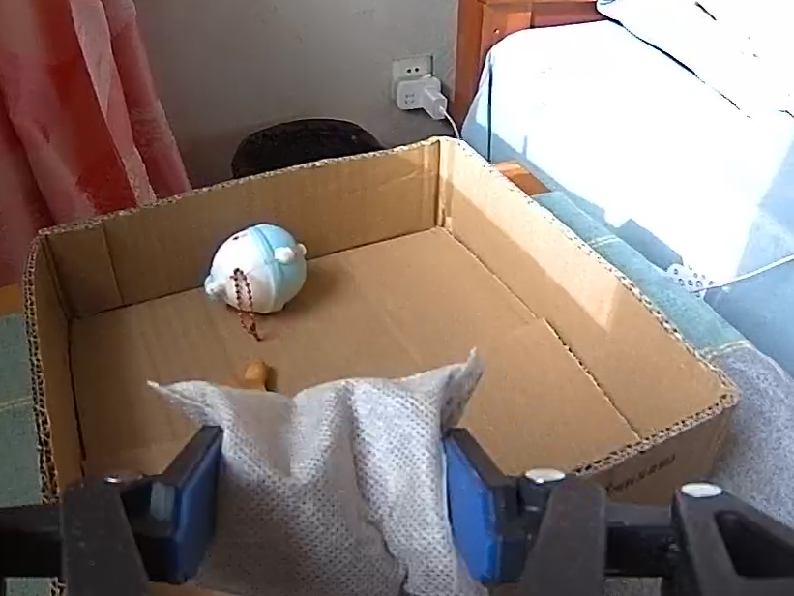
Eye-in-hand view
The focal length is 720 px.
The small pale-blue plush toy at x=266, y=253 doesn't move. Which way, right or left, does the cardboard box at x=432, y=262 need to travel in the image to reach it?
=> Left.
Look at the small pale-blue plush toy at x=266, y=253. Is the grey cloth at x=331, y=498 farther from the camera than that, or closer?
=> Closer.
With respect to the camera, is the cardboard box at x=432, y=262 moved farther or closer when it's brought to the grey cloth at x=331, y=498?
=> Closer.
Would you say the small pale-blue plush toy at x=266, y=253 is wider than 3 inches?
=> No.
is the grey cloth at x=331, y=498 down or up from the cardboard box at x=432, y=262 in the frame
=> Down.
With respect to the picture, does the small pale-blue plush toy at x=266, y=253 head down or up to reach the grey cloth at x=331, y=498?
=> Down.
